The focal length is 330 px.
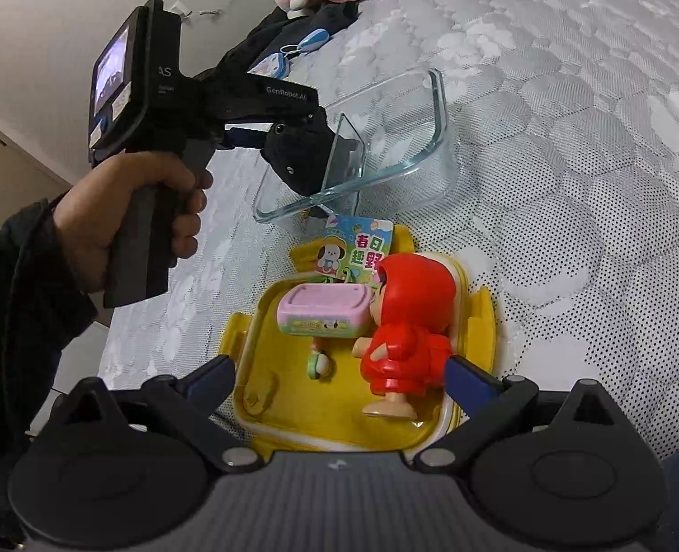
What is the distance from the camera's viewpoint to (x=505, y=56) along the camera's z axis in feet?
0.929

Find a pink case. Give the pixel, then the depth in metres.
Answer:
(321,307), 0.199 metres

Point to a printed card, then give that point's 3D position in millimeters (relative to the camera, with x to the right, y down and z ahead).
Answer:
(353, 246), at (11, -23, 253)

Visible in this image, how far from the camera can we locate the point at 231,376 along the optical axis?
118mm

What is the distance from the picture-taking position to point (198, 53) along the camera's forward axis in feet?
3.708

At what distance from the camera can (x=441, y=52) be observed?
0.354 m

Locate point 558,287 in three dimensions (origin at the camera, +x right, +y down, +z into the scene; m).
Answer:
(0.128, 0.006, 0.165)

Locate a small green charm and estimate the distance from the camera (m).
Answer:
[318, 366], 0.216 m

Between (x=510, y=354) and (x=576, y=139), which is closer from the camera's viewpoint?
(x=510, y=354)

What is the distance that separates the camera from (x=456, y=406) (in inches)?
6.60

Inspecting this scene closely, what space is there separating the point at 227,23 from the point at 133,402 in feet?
4.843

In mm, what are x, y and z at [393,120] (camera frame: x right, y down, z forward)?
(59, -171, 338)

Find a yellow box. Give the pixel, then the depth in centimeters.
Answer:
[292, 395], 23.6 centimeters

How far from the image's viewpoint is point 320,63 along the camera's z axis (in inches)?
23.04

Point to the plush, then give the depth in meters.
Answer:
(299, 155), 0.286 meters

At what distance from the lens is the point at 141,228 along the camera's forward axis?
0.568ft

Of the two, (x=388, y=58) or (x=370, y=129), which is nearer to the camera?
(x=370, y=129)

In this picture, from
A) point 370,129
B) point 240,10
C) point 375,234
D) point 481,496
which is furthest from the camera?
point 240,10

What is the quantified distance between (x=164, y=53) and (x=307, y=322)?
0.191m

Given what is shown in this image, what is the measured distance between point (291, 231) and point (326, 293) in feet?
0.486

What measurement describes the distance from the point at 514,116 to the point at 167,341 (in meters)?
0.464

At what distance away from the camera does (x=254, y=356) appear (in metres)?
0.283
